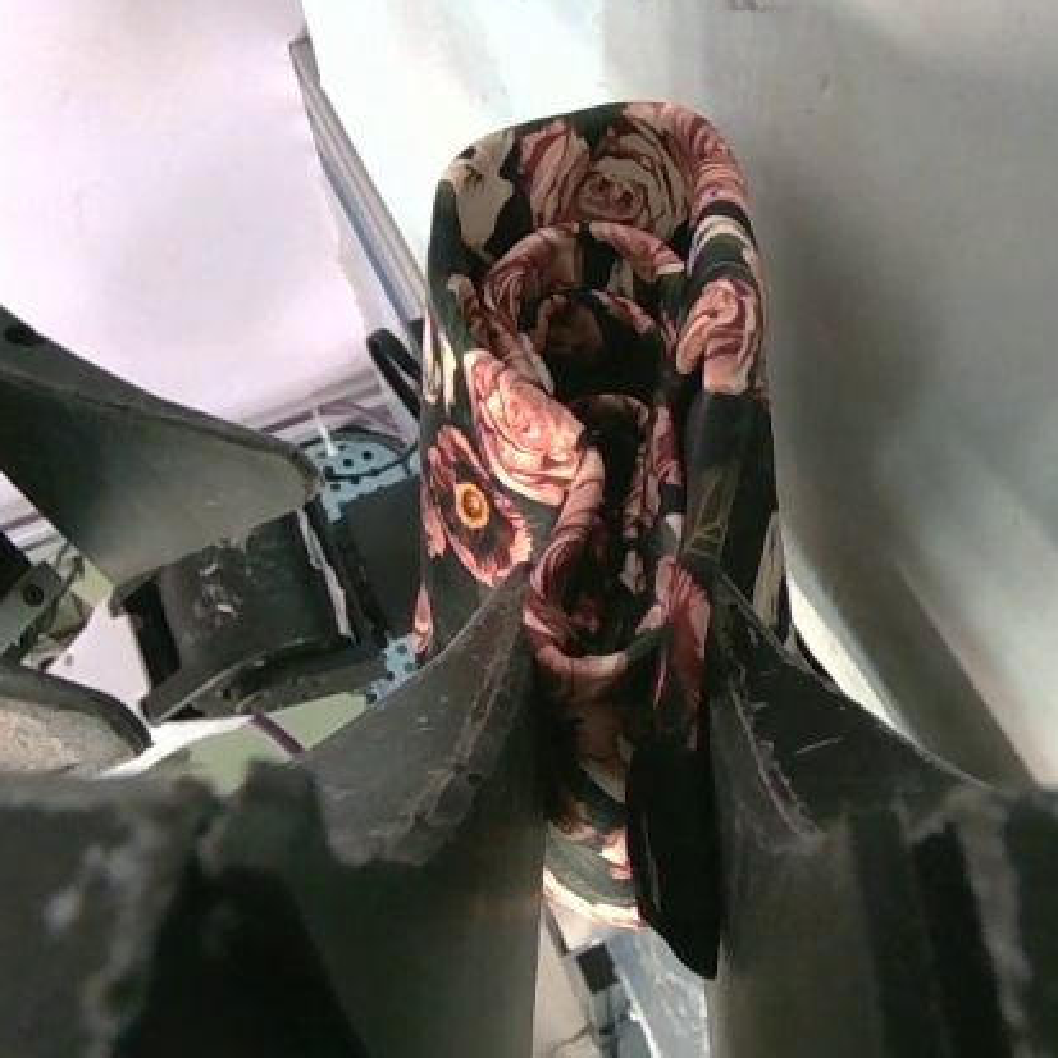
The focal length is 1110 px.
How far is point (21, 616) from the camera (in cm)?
27.2
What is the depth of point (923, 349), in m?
0.139
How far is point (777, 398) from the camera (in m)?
0.186
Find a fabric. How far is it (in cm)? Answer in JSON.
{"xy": [600, 482], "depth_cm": 13.5}
